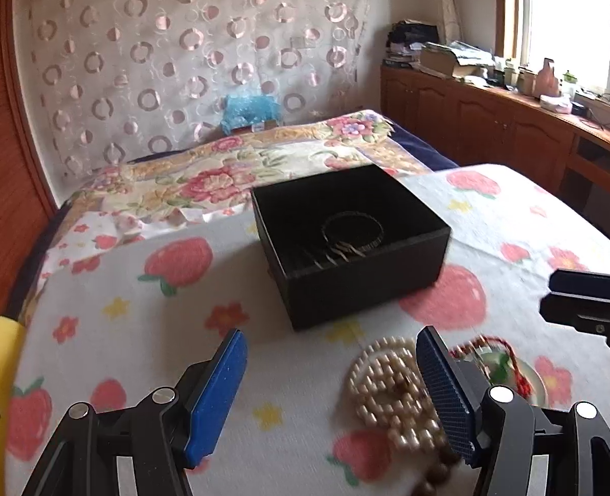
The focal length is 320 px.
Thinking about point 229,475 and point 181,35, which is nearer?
point 229,475

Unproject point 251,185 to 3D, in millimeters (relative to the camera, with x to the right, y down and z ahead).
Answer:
(-180, -208, 1024)

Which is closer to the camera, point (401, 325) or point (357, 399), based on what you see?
point (357, 399)

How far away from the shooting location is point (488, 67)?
137.0 cm

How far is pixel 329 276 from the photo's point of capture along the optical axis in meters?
0.196

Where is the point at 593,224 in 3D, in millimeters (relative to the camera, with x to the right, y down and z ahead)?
(1495, -133, 1124)

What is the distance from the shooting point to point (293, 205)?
0.300 m

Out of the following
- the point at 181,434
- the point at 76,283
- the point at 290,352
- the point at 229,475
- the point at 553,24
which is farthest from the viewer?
the point at 553,24

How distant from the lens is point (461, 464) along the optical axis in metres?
0.132

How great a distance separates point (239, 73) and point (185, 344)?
6.553 ft

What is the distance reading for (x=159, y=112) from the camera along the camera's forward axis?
1722mm

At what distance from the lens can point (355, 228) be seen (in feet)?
0.980

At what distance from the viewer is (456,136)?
154.8cm

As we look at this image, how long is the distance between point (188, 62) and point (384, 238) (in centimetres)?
192.4

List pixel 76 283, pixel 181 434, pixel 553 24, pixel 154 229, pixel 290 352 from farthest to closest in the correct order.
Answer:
pixel 553 24
pixel 154 229
pixel 76 283
pixel 290 352
pixel 181 434

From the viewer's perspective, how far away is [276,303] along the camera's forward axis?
0.814 ft

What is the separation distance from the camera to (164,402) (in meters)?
0.070

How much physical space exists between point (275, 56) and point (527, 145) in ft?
5.179

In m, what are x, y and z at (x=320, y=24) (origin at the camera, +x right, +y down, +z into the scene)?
(0.069, -1.455, 1.679)

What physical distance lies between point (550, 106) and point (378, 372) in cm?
144.0

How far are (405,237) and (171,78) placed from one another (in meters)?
1.949

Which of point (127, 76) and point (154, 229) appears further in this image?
point (127, 76)

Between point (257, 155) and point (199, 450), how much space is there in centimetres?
123.5
